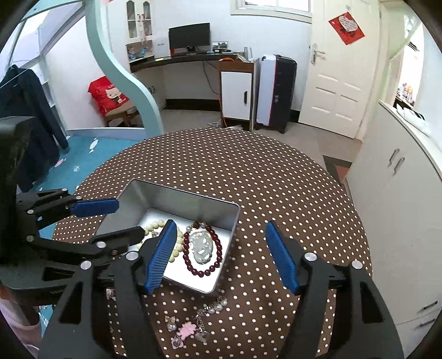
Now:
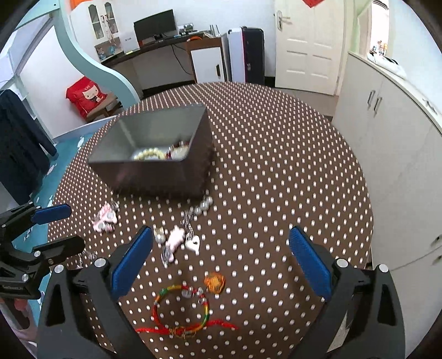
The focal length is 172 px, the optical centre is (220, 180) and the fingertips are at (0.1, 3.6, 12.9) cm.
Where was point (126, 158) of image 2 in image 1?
[137, 217]
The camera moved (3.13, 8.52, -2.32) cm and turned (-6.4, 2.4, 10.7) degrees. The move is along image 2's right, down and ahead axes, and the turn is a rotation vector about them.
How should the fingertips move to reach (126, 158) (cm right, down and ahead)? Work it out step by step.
Same point in image 1: (137, 217)
Lens distortion: too large to triangulate
Depth ≈ 24.5 cm
Right of the camera ≈ -15.1 cm
Down from the camera ≈ -3.5 cm
From the fingertips = (right, down, depth) - fingertips = (-15.1, -3.5, 24.5) - (0.1, 3.6, 12.9) = (-15.2, -7.1, 11.6) cm
Is that point where the fingertips would close? no
